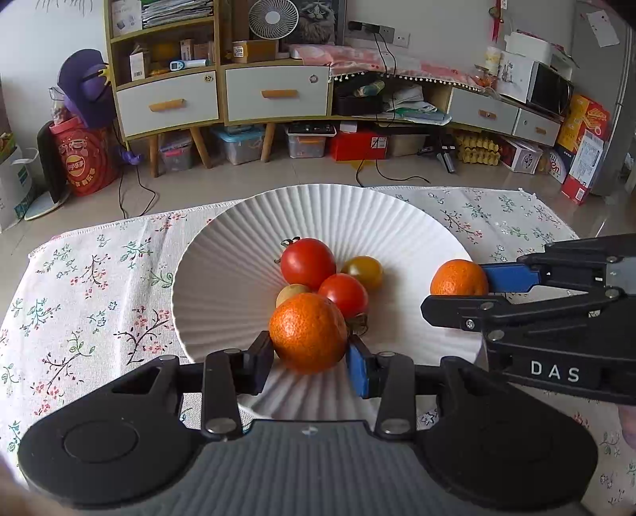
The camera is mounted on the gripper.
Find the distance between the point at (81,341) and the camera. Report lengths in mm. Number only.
179
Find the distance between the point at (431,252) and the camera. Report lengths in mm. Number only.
214
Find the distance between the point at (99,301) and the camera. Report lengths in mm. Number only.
208
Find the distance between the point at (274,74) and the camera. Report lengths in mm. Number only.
817
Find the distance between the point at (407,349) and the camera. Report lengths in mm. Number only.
167
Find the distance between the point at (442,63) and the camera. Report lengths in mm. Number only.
1071
